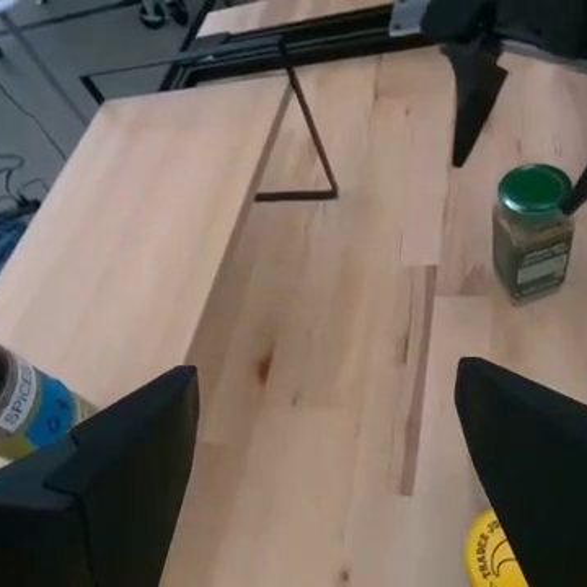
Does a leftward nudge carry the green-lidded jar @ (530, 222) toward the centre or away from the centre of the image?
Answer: Toward the centre.
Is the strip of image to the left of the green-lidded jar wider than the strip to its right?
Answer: Yes.
